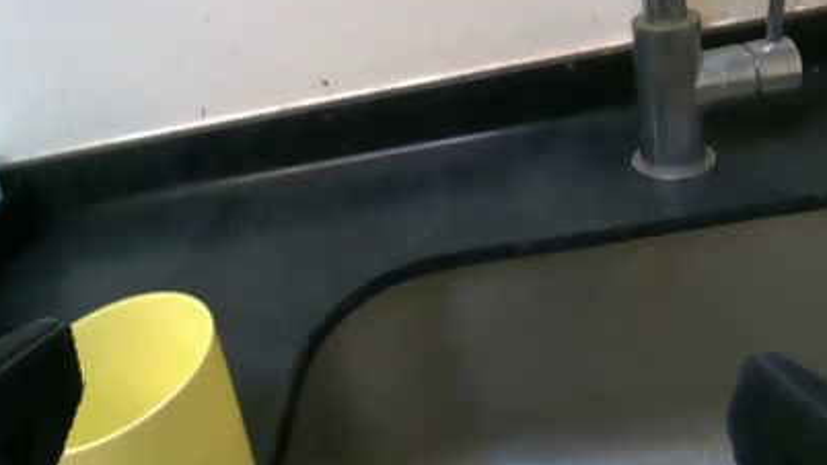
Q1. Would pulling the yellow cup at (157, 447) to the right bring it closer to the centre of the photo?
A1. yes

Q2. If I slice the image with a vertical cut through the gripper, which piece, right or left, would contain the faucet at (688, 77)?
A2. right

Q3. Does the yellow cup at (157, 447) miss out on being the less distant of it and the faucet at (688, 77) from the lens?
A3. no

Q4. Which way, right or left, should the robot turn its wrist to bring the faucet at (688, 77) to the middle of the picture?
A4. right

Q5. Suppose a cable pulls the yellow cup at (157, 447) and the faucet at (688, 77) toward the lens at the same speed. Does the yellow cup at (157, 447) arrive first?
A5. yes

